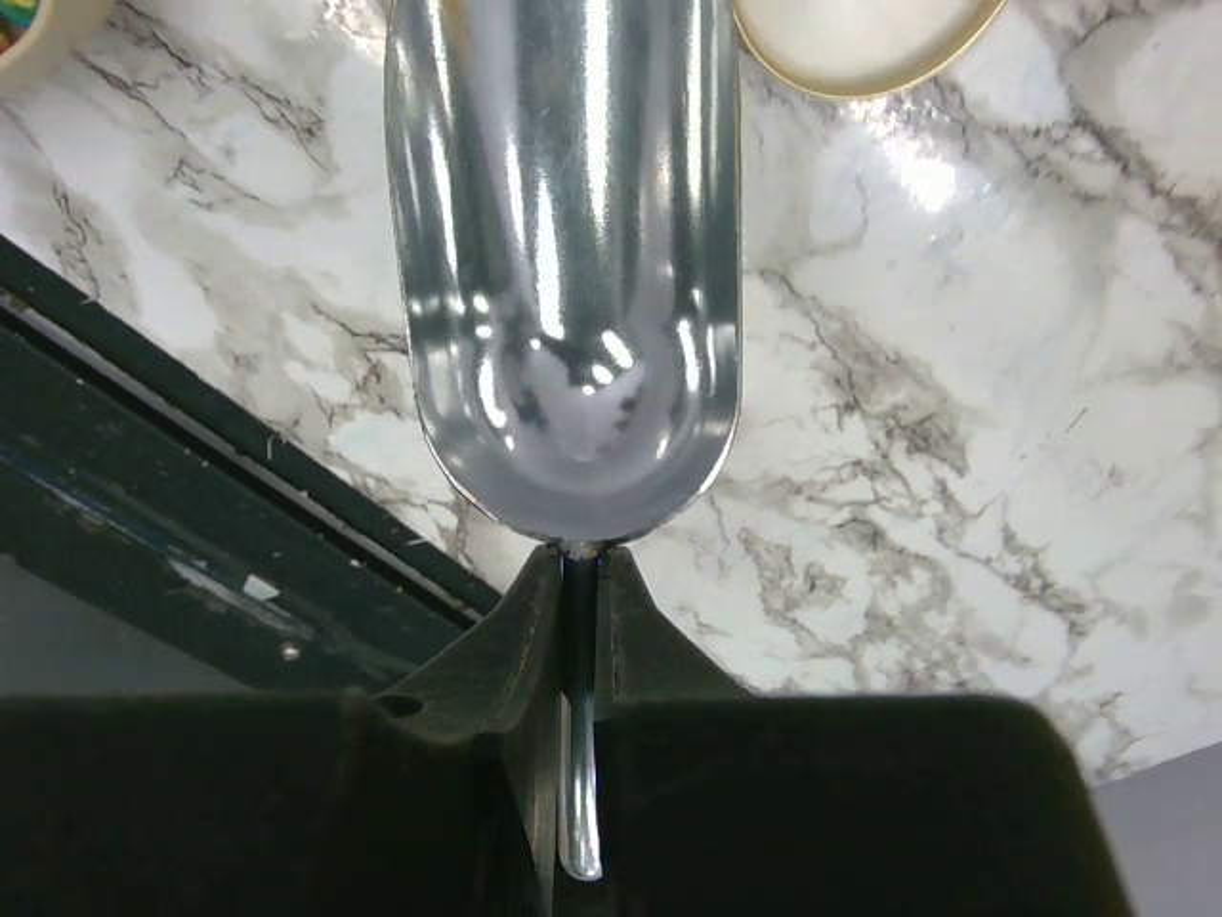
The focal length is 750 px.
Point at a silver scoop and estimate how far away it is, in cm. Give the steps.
Position in the image: (562, 134)
Endpoints: (403, 292), (737, 288)
Size in the image = √((737 − 403)² + (292 − 288)²) = 334 px
Real size ≈ 5.5 cm
Depth = focal length × real size / size in the image = 750 × 5.5 / 334 = 12.4 cm
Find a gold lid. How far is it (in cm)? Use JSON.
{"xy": [884, 81], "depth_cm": 23.1}
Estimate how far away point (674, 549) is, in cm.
35.6
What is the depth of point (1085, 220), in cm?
26.0
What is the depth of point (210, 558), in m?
0.36
